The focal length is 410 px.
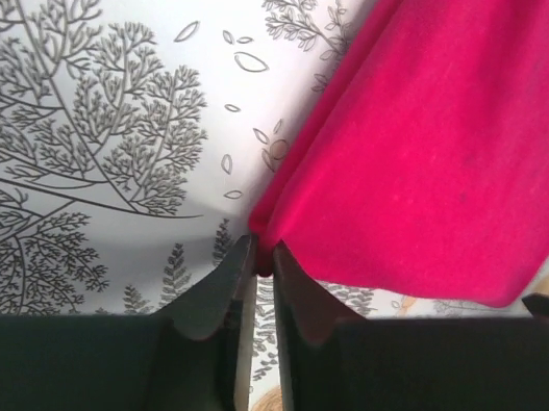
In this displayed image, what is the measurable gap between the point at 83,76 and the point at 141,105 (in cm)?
1.6

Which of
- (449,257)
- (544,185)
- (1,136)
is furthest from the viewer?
(544,185)

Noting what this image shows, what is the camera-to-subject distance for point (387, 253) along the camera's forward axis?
17.4 cm

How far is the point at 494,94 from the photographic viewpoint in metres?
0.16

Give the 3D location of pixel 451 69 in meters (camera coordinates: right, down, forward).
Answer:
(0.061, -0.047, 0.139)

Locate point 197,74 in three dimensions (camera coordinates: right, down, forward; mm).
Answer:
(-21, -36, 110)

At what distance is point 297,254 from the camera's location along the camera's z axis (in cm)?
15.0

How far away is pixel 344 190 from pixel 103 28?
89mm

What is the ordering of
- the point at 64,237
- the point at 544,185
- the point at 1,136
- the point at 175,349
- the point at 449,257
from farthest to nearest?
1. the point at 544,185
2. the point at 449,257
3. the point at 64,237
4. the point at 1,136
5. the point at 175,349

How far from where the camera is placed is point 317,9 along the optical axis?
0.389ft

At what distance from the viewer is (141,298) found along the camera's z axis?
0.454ft

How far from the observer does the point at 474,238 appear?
0.21m

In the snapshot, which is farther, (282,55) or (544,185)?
(544,185)

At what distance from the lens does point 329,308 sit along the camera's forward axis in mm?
83

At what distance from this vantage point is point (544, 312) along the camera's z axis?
319 millimetres

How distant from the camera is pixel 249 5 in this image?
0.353 ft

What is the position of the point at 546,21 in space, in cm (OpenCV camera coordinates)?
(9.8, -6.6, 14.6)

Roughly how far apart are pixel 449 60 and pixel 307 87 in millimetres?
49

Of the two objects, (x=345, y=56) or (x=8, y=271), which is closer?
(x=8, y=271)

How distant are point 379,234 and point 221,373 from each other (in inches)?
4.53

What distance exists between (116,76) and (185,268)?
7.0cm

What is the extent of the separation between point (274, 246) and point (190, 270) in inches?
1.28

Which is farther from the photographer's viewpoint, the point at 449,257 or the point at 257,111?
the point at 449,257
